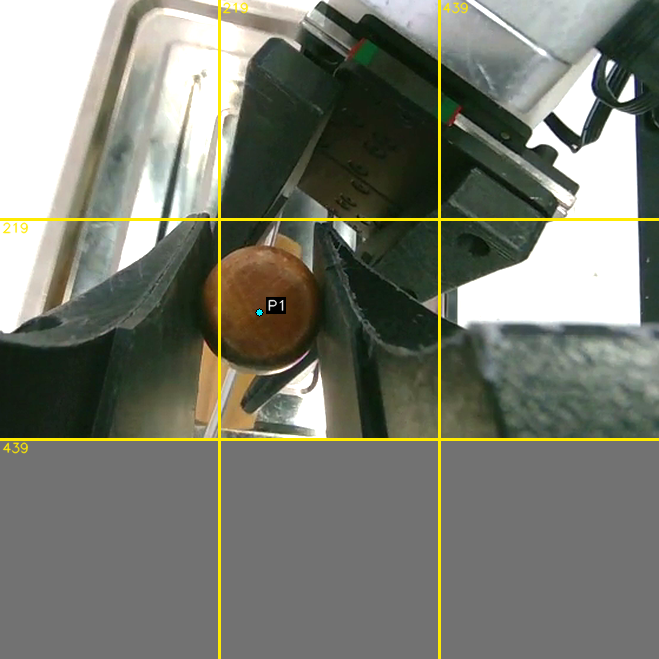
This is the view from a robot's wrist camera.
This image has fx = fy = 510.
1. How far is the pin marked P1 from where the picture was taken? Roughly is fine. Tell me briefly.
The depth is 11 cm.
